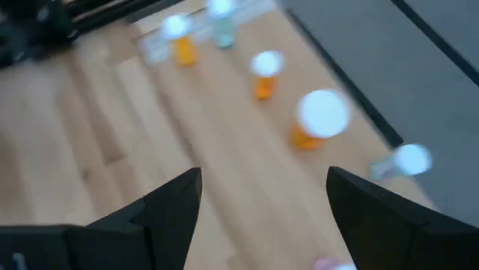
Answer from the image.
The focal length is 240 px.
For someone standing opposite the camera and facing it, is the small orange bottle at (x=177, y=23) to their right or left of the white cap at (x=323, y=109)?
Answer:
right
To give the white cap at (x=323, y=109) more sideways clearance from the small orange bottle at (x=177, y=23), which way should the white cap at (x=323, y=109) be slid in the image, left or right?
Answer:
right
